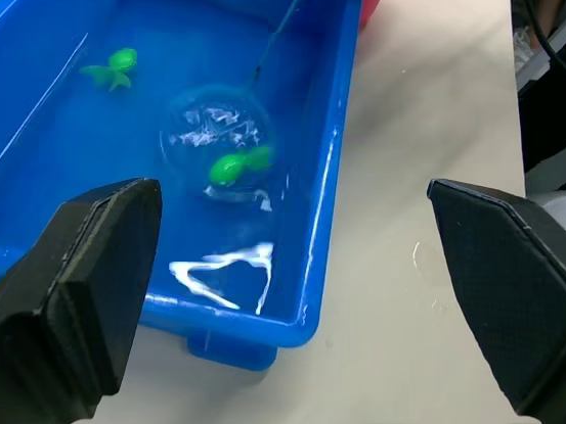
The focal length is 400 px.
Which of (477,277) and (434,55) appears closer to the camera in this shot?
(477,277)

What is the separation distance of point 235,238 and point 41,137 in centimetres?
12.7

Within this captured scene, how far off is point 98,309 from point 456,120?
0.33m

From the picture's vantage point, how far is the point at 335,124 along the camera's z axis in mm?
193

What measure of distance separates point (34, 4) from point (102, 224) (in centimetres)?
21.1

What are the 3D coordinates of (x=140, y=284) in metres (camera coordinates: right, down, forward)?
(-0.029, 0.015, 0.081)

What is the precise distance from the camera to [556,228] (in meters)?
0.07

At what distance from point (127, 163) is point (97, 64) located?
0.08 m

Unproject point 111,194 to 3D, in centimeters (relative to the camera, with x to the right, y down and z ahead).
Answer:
(-3.2, -0.3, 7.3)

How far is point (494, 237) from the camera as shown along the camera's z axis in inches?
2.93

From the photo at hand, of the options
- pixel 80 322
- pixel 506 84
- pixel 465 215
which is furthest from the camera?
pixel 506 84

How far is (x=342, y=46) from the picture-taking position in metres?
0.22

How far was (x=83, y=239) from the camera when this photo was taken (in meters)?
0.06

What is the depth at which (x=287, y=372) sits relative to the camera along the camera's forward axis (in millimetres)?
205

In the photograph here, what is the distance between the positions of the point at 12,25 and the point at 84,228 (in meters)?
0.20

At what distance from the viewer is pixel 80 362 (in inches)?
2.37

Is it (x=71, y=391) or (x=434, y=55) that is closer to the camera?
(x=71, y=391)

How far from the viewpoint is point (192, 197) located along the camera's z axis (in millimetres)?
222

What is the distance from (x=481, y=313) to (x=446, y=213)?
0.91 inches

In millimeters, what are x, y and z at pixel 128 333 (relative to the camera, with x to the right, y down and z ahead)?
(-29, 23, 73)

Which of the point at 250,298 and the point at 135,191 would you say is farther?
the point at 250,298

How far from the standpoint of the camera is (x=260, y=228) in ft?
0.73

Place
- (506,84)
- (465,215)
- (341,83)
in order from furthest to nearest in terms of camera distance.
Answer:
(506,84) > (341,83) > (465,215)
